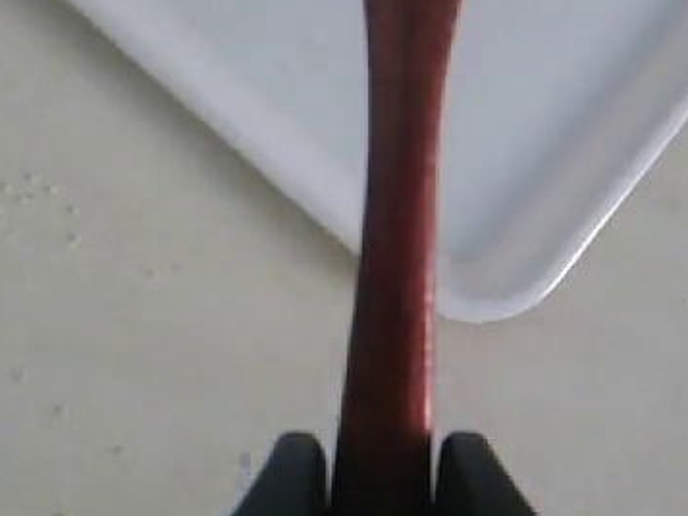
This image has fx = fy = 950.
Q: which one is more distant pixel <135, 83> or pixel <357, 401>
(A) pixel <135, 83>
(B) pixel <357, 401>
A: (A)
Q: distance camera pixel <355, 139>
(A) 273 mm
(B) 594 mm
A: (A)
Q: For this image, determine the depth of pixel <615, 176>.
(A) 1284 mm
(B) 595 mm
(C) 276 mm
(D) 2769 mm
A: (C)
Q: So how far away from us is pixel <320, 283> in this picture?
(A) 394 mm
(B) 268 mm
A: (B)
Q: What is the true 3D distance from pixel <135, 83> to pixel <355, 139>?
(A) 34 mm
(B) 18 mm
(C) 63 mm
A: (C)
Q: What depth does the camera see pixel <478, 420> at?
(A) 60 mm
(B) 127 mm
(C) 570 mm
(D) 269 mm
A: (D)
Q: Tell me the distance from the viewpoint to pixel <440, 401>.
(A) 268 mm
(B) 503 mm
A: (A)
